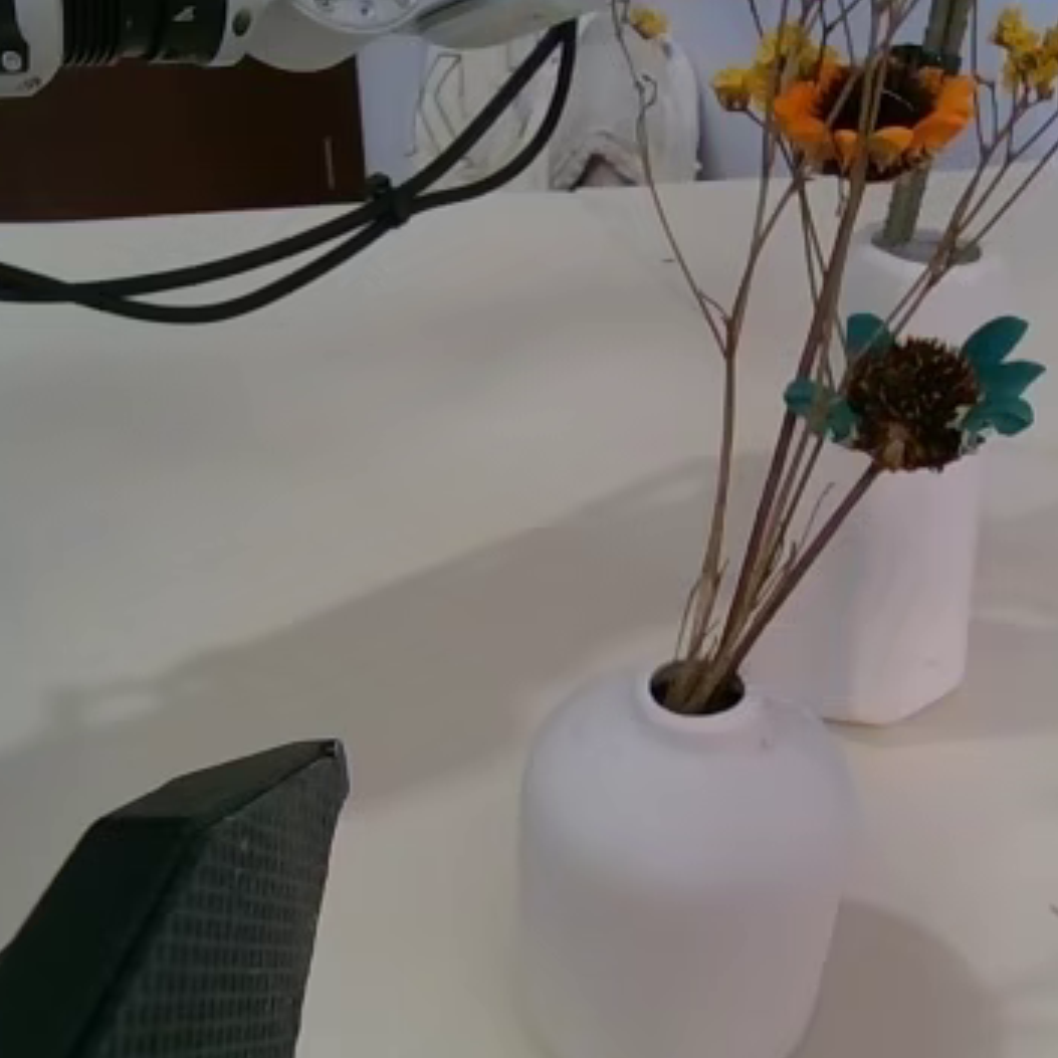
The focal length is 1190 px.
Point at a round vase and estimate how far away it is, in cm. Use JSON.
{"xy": [682, 839], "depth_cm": 22.6}
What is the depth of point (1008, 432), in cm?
21.2
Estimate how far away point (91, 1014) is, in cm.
6.1
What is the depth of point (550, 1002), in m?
0.266
